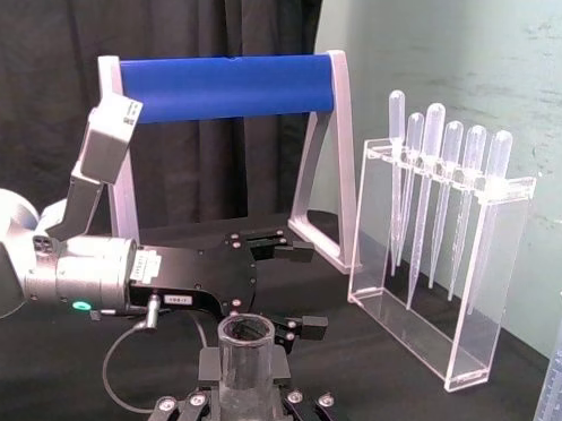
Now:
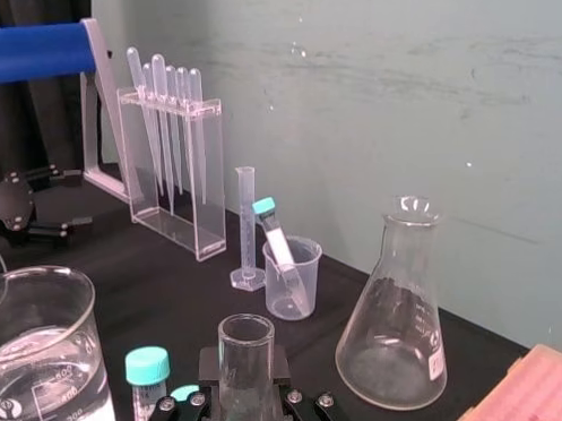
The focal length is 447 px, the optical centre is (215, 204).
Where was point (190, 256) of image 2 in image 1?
[434, 380]
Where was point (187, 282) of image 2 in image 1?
out of view
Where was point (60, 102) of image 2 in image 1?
[273, 136]
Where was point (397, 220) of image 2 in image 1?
out of view
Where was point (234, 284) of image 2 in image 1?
out of view
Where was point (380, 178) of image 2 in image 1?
out of view
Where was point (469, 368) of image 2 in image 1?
out of view
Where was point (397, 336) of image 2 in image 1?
out of view
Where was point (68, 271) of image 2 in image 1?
out of view
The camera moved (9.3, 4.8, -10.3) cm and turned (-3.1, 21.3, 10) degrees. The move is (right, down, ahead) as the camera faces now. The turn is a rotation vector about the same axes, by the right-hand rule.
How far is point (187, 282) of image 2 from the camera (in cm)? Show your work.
In image 1: out of view, so can't triangulate
Depth ≈ 51.4 cm
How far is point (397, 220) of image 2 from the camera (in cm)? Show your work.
In image 1: out of view, so can't triangulate
Depth ≈ 30.5 cm
